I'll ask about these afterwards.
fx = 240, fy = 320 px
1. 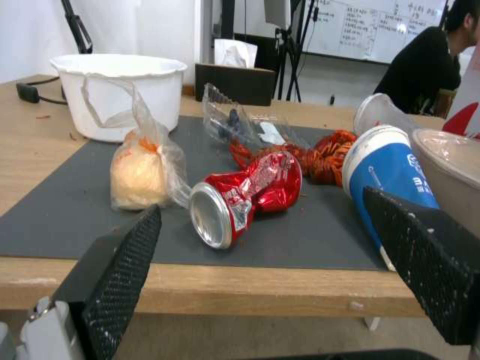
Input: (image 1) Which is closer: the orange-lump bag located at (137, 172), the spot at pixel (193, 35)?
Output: The orange-lump bag located at (137, 172)
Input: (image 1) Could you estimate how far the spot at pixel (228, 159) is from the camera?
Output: 413 mm
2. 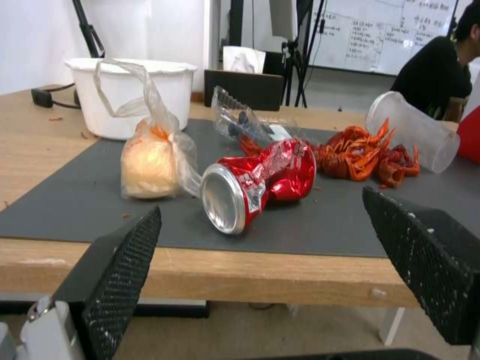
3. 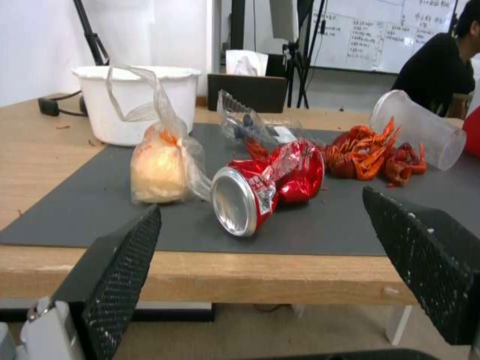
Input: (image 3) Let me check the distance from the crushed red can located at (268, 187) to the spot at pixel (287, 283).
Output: 67 mm
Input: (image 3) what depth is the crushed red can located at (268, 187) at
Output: 230 mm
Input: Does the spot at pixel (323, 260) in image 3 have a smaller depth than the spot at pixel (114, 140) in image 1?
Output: Yes
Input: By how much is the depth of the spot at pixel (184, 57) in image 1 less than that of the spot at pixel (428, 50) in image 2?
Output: 858 mm
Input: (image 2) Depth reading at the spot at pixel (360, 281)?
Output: 211 mm
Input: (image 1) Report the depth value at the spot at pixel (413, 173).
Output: 256 mm
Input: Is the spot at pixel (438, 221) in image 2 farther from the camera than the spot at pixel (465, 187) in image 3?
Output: No
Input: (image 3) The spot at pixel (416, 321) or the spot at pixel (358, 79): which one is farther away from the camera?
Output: The spot at pixel (358, 79)
